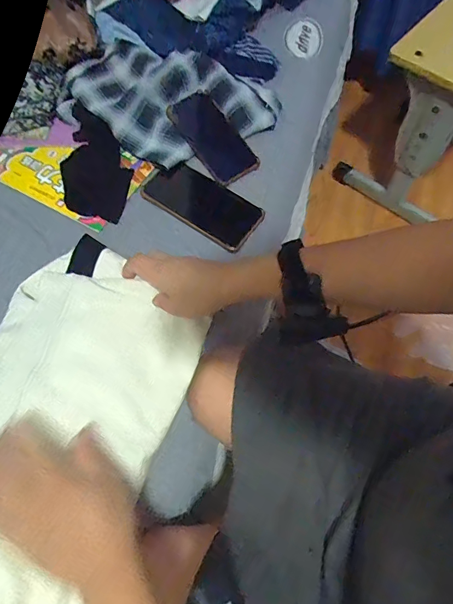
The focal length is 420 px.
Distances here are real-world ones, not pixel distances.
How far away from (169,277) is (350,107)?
115.2 cm

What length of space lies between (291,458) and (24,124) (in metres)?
0.624

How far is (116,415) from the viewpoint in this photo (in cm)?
45.3

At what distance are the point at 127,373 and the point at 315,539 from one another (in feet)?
0.844

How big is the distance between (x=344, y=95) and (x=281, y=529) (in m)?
1.288

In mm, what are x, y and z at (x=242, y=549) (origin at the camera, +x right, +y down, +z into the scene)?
(16, 244, 417)

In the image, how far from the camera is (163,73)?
63.6 centimetres

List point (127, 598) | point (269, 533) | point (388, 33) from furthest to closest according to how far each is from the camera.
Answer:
point (388, 33), point (269, 533), point (127, 598)

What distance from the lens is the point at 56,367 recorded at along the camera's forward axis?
474mm

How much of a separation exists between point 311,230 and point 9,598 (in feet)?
3.165

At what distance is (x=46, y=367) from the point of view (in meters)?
0.473

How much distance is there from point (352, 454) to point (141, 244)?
1.168 ft

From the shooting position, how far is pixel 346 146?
1200 mm

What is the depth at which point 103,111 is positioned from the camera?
622 millimetres

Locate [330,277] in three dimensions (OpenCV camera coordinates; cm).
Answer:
(9.9, -2.3, 40.3)

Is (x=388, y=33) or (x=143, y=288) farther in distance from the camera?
(x=388, y=33)

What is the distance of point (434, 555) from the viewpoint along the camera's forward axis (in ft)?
0.944

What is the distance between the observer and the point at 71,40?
0.663 metres

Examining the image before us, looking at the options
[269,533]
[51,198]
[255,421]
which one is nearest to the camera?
[269,533]

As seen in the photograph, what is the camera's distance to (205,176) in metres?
0.616

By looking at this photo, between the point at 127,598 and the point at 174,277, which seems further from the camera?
the point at 174,277

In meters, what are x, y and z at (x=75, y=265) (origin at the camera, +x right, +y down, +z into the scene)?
(-0.192, -0.047, 0.539)
